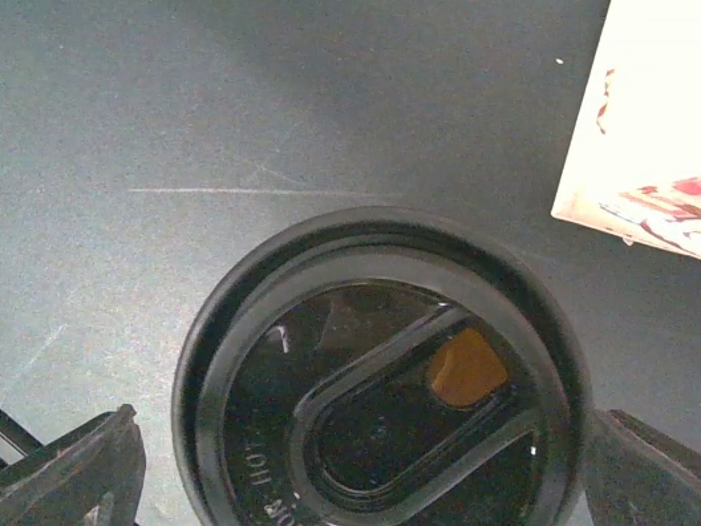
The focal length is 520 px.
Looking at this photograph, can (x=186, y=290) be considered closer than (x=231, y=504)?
No

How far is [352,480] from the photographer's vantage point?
0.332 feet

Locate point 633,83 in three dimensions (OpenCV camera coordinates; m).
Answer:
(0.079, -0.050, 0.143)

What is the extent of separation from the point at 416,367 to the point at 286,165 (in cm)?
14.3

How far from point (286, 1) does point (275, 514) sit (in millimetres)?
202

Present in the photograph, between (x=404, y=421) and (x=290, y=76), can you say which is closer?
(x=404, y=421)

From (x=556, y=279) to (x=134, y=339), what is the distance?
184 millimetres

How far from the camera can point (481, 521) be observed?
98mm

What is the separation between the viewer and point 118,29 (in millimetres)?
224

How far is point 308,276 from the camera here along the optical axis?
98 millimetres

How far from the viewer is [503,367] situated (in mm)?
99

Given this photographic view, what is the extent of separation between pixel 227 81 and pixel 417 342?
16.8cm

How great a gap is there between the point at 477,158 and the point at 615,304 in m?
0.09

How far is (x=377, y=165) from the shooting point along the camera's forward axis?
22.2 centimetres

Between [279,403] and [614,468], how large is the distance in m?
0.06

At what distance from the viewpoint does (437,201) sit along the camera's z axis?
0.22 meters

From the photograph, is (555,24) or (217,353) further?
(555,24)

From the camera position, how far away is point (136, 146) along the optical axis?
0.739 feet

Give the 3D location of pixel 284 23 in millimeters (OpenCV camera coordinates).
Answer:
(-28, -103, 222)

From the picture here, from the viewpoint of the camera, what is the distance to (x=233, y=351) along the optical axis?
0.323 feet

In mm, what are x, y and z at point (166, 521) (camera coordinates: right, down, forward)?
(-81, 114, 228)
